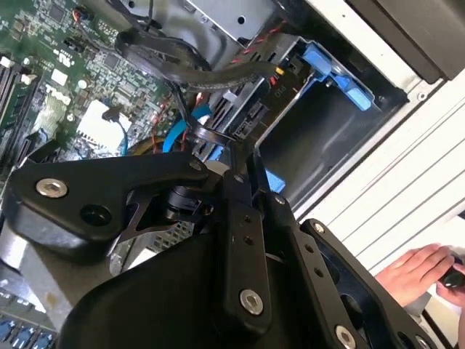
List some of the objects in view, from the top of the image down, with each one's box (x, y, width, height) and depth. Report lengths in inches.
- green circuit board: [0, 0, 168, 177], 11.7 in
- blue plastic latch: [302, 43, 72, 68], 6.0 in
- blue cable: [163, 105, 49, 48], 9.2 in
- blue plastic latch: [265, 169, 21, 24], 7.6 in

